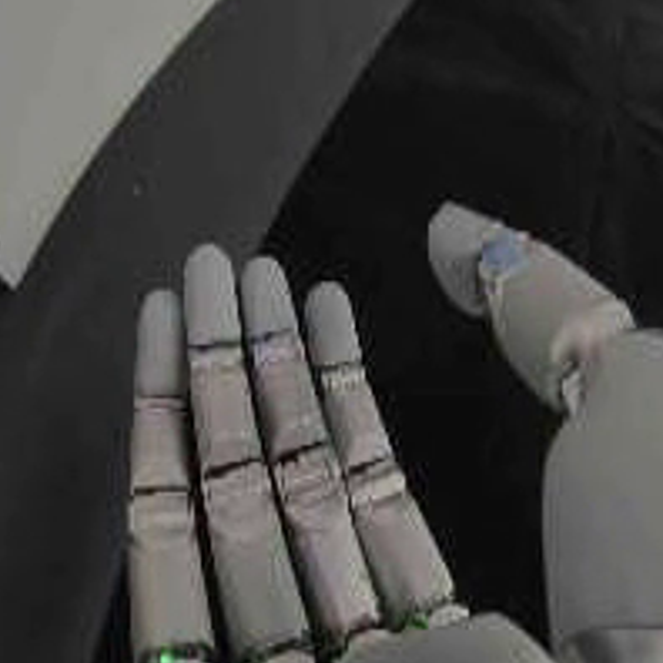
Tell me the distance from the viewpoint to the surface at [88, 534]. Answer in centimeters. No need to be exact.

22 cm or so.

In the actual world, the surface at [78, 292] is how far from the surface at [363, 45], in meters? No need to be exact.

I'd say 0.29 m.

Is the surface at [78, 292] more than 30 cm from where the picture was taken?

Nope.

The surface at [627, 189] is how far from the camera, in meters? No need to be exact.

Approximately 0.79 m.

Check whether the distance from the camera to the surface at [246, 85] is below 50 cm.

Yep.

